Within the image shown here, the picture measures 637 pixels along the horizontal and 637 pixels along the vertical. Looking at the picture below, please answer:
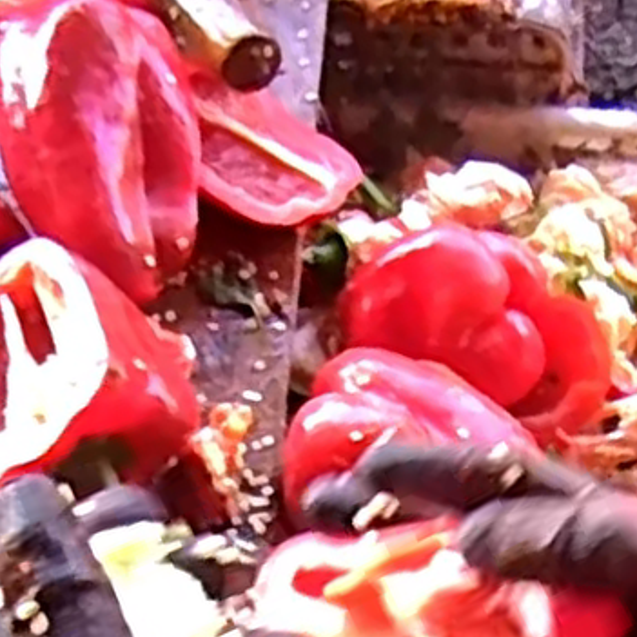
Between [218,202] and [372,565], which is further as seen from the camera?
[218,202]

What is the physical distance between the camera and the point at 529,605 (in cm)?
33.1

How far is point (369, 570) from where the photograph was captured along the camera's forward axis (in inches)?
13.96

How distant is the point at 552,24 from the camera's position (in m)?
0.675

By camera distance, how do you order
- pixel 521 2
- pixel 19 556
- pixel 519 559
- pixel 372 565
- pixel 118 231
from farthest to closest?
pixel 521 2 → pixel 118 231 → pixel 372 565 → pixel 519 559 → pixel 19 556

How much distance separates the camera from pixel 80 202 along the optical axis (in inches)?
19.92

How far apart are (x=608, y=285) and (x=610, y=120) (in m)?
0.138

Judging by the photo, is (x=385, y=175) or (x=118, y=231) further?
(x=385, y=175)

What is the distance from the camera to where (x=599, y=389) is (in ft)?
1.784

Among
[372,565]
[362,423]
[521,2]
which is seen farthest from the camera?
[521,2]

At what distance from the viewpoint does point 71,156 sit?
510 millimetres

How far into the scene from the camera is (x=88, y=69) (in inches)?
20.60

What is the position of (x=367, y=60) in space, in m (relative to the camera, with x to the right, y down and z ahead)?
(0.029, -0.145, 0.698)

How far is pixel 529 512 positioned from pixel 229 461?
0.570 feet

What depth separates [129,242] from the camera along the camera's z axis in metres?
0.511

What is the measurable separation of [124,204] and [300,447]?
0.437ft

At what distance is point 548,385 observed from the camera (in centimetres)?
57.4

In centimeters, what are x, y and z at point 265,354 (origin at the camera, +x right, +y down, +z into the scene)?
(-2.2, 1.6, 51.0)

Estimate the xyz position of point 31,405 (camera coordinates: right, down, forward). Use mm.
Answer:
(-100, 31, 424)

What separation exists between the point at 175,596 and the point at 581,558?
0.109 meters

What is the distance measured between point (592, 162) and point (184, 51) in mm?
249

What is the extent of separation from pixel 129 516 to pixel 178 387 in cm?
12.7

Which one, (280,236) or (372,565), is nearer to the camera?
(372,565)
